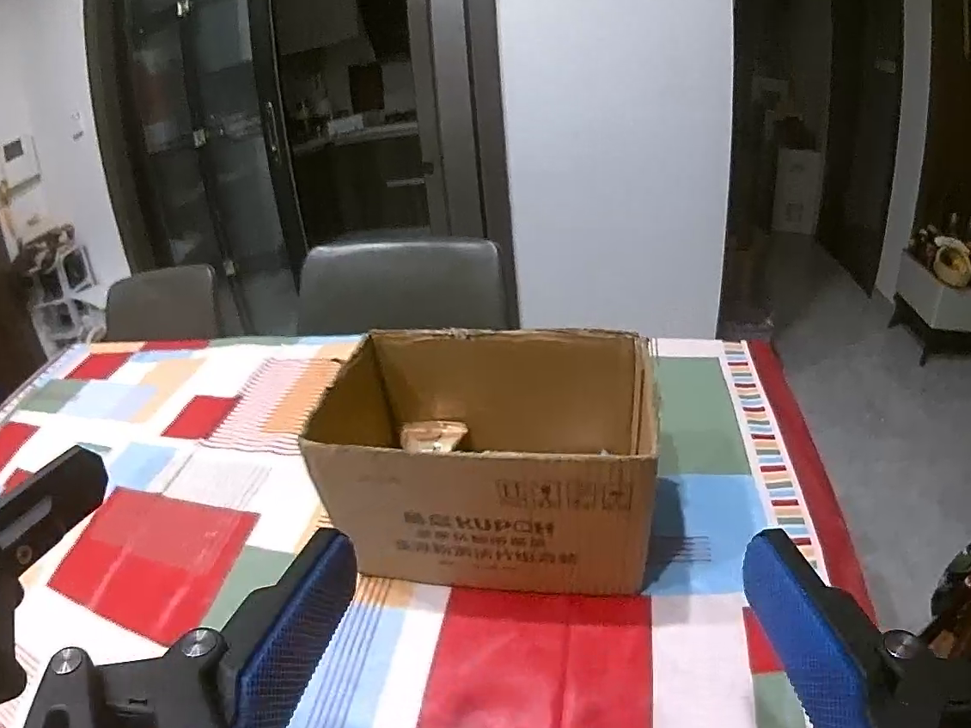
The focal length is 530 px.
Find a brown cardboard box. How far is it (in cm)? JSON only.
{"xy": [544, 504], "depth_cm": 32.1}
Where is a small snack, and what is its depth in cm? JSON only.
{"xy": [420, 434], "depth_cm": 47.8}
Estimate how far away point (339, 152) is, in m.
3.177
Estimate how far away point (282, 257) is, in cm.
167.7
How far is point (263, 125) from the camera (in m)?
1.370
